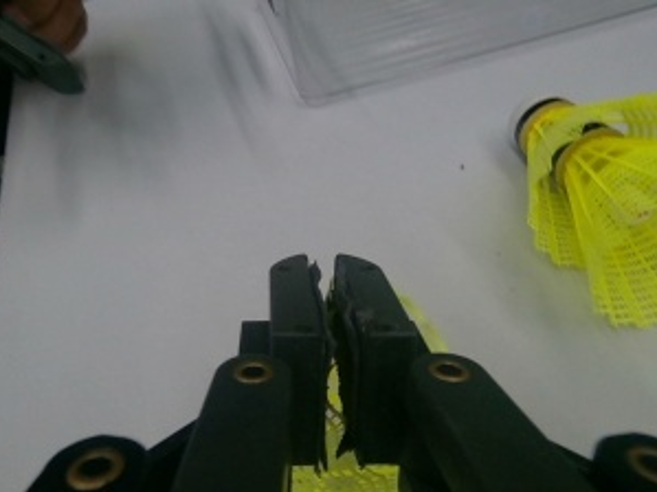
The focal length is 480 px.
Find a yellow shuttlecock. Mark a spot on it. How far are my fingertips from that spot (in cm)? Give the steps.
Where the fingertips would meet: at (318, 291), depth ≈ 11.2 cm
Yellow shuttlecock: at (636, 159), depth ≈ 14.7 cm
Ahead = object depth - fingertip depth = 14.7 - 11.2 = 3.5 cm
Right of the fingertips ≈ 10.1 cm
Down from the fingertips ≈ -3.9 cm
Distance = sqrt(ahead^2 + right^2 + down^2) = sqrt(3.5^2 + 10.1^2 + (-3.9)^2) = 11.4 cm
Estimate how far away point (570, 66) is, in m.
0.255
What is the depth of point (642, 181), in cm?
14.4
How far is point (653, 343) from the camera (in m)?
0.156
